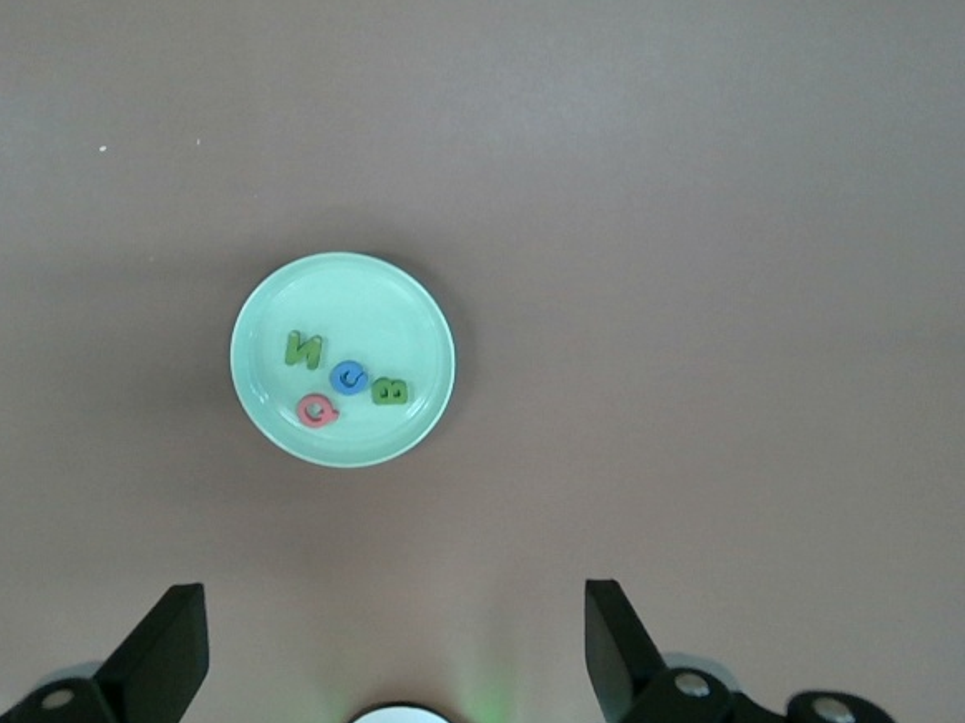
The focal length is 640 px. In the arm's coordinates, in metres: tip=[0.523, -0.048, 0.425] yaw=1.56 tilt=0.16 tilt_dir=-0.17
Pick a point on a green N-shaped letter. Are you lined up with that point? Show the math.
Green N-shaped letter: at (299, 349)
Spot straight below the gripper: (432, 300)
Error right in the image ≈ -0.121 m
Error up in the image ≈ -0.047 m
Image right, in the arm's axes = (cos(yaw), sin(yaw)) = (cos(1.56), sin(1.56)) = (0.011, 1.000)
Image up, in the arm's axes = (-sin(yaw), cos(yaw)) = (-1.000, 0.011)
Move = error right × image right + error up × image up = -0.121 × (0.011, 1.000) + (-0.047) × (-1.000, 0.011) = (0.046, -0.122) m
Target = tip + move = (0.523, -0.048) + (0.046, -0.122) = (0.569, -0.170) m
Distance to move = √(0.046² + (-0.122)²) = 0.130 m
Lined up (within 0.02 m)? 0.130 ≥ 0.02, so no
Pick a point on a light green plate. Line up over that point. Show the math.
Light green plate: at (373, 315)
Spot straight below the gripper: (432, 300)
Error right in the image ≈ -0.053 m
Error up in the image ≈ -0.018 m
Image right, in the arm's axes = (cos(yaw), sin(yaw)) = (cos(1.56), sin(1.56)) = (0.011, 1.000)
Image up, in the arm's axes = (-sin(yaw), cos(yaw)) = (-1.000, 0.011)
Move = error right × image right + error up × image up = -0.053 × (0.011, 1.000) + (-0.018) × (-1.000, 0.011) = (0.017, -0.053) m
Target = tip + move = (0.523, -0.048) + (0.017, -0.053) = (0.540, -0.101) m
Distance to move = √(0.017² + (-0.053)²) = 0.056 m
Lined up already (within 0.02 m)? 0.056 ≥ 0.02, so no
